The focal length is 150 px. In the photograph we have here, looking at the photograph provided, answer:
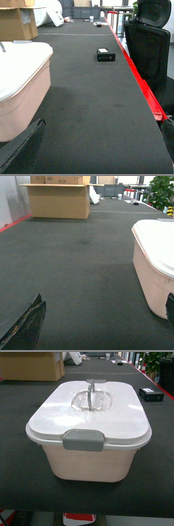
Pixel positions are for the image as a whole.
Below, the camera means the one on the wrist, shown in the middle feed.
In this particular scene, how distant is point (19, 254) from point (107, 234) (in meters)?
0.492

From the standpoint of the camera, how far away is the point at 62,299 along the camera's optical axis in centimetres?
40.1

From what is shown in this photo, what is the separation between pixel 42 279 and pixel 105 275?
8.24 inches

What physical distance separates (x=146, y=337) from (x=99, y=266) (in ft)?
0.980

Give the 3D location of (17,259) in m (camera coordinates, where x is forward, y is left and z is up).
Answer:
(0.609, 0.283, 0.014)

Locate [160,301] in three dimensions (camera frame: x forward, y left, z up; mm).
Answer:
(307, -159, -84)

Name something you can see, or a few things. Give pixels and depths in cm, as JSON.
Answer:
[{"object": "box", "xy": [161, 281], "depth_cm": 28.4}]

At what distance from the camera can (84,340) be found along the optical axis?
306 mm

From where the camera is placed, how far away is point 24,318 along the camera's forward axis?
7.6 centimetres

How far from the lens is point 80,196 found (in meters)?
1.098

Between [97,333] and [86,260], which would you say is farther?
[86,260]

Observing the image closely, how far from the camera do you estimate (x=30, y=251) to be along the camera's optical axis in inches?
26.60

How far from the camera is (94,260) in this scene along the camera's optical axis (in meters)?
0.595

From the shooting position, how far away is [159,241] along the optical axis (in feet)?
1.115

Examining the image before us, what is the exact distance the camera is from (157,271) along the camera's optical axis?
0.270 metres

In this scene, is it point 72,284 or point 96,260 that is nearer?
point 72,284

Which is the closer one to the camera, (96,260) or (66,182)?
(96,260)

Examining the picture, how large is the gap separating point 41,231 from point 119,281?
0.652 meters
